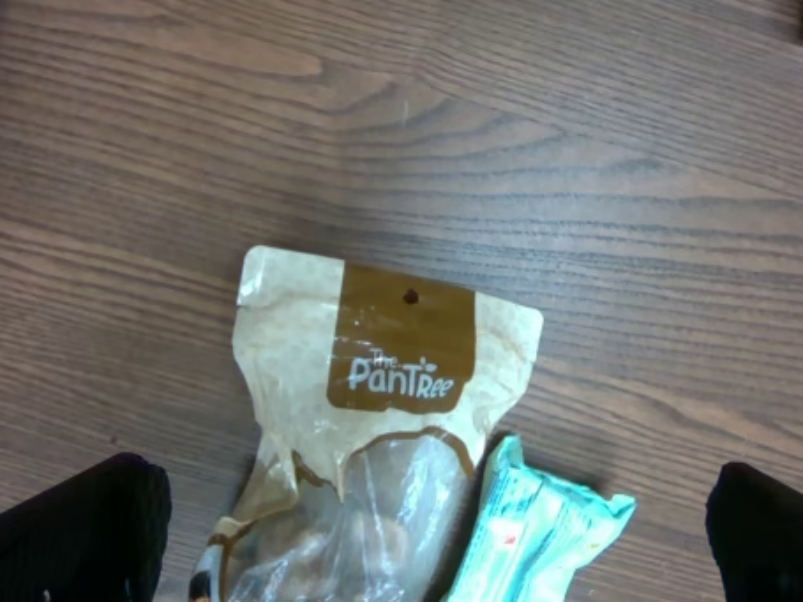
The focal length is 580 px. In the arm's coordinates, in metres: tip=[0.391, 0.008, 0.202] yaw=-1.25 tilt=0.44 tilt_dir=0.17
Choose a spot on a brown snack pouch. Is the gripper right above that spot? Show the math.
Brown snack pouch: pixel (385, 357)
Where the gripper would land: (403, 354)
Offset right in the picture ≈ -0.008 m
Offset up in the picture ≈ -0.001 m
Picture right, in the arm's axes = (cos(yaw), sin(yaw)) = (cos(-1.25), sin(-1.25)) = (0.315, -0.949)
Picture up, in the arm's axes = (-sin(yaw), cos(yaw)) = (0.949, 0.315)
Move = offset right * picture right + offset up * picture up = -0.008 * (0.315, -0.949) + (-0.001) * (0.949, 0.315) = (-0.003, 0.007) m
New position = tip + move = (0.391, 0.008) + (-0.003, 0.007) = (0.388, 0.015) m
Length of the move = sqrt((-0.003)^2 + 0.007^2) = 0.008 m
Lined up (within 0.02 m)? 0.008 < 0.02, so yes
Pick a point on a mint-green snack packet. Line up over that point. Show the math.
Mint-green snack packet: pixel (549, 523)
Where the gripper would land: (403, 354)
Offset right in the picture ≈ 0.072 m
Offset up in the picture ≈ -0.083 m
Picture right, in the arm's axes = (cos(yaw), sin(yaw)) = (cos(-1.25), sin(-1.25)) = (0.315, -0.949)
Picture up, in the arm's axes = (-sin(yaw), cos(yaw)) = (0.949, 0.315)
Move = offset right * picture right + offset up * picture up = 0.072 * (0.315, -0.949) + (-0.083) * (0.949, 0.315) = (-0.056, -0.094) m
New position = tip + move = (0.391, 0.008) + (-0.056, -0.094) = (0.335, -0.086) m
Length of the move = sqrt((-0.056)^2 + (-0.094)^2) = 0.109 m
Lined up before moving (within 0.02 m)? 0.109 >= 0.02, so no
